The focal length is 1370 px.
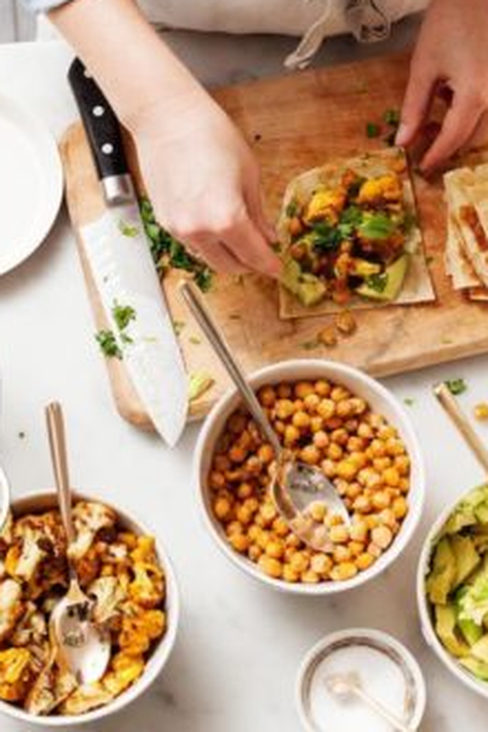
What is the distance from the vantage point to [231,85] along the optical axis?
60.1 inches

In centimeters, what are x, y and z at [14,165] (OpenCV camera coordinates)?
(-25, -22, 149)

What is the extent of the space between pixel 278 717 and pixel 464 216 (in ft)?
1.85

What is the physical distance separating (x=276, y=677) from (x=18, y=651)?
0.91 feet

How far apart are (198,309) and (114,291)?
0.12 m

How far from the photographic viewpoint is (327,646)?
1.40m

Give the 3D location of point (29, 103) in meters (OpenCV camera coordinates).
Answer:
(-0.24, -0.29, 1.50)

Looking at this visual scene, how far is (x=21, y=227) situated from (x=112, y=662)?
476 mm

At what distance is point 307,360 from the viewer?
4.58 ft

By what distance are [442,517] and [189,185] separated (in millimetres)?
409

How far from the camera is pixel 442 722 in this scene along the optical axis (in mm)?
1428

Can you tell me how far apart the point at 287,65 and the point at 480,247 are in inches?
11.4

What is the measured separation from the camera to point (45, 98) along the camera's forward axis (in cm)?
151

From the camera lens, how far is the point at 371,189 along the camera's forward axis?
1.47 meters

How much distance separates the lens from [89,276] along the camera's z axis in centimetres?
147

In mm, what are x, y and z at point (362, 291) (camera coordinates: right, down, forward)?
(125, -79, 1466)

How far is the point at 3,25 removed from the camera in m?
2.45

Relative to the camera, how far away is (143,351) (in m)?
1.43
